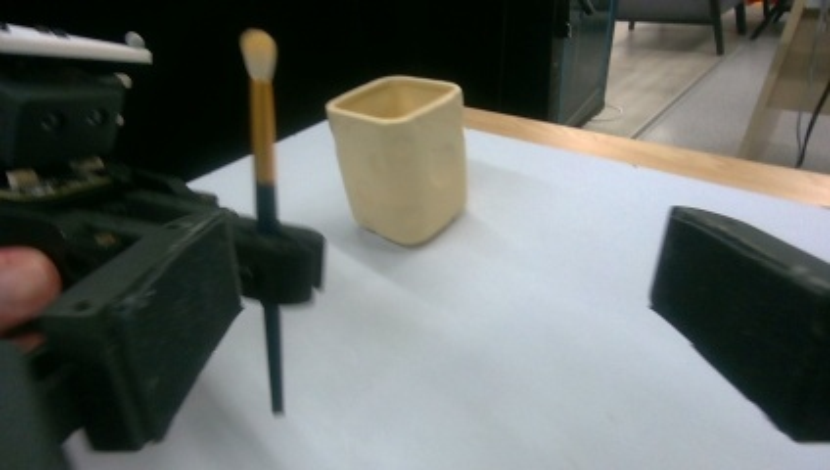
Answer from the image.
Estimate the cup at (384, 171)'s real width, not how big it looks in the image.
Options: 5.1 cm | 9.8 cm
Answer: 9.8 cm
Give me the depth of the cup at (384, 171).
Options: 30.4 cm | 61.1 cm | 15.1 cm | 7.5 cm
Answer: 30.4 cm
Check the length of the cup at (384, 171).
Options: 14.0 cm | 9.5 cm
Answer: 14.0 cm
